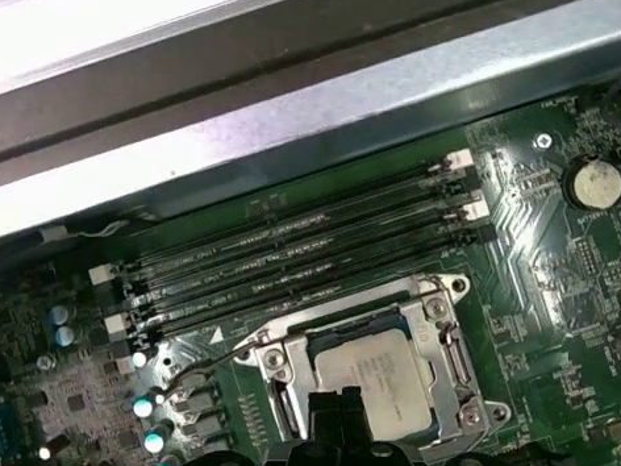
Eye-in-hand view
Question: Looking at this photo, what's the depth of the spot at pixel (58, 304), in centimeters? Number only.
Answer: 22.1

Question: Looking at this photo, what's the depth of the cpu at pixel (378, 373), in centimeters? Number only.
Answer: 21.2

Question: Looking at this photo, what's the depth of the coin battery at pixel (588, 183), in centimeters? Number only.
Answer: 21.2

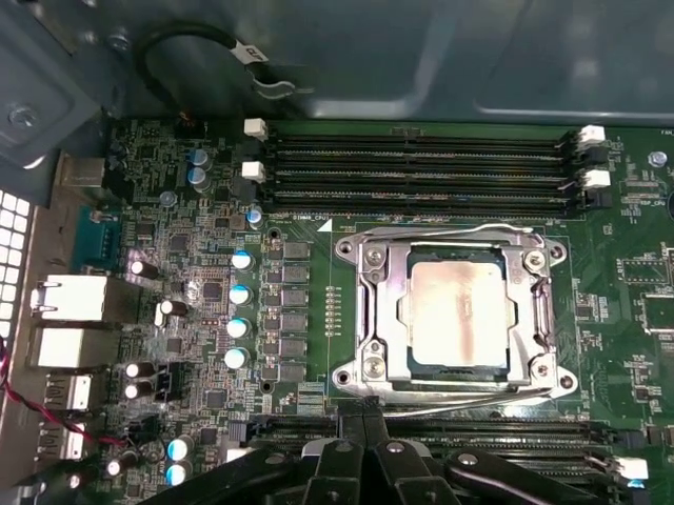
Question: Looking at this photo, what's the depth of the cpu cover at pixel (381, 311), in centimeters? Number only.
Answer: 17.6

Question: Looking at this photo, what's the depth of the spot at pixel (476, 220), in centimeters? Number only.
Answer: 18.8

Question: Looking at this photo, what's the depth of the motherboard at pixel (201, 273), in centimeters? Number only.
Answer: 18.4

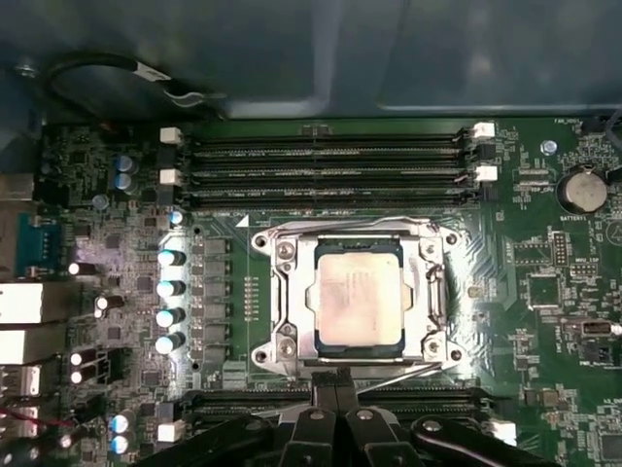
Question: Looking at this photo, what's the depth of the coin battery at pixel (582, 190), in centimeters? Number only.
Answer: 18.7

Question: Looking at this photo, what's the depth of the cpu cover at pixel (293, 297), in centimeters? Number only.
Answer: 18.3

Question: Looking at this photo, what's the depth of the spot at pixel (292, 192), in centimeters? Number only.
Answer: 19.3

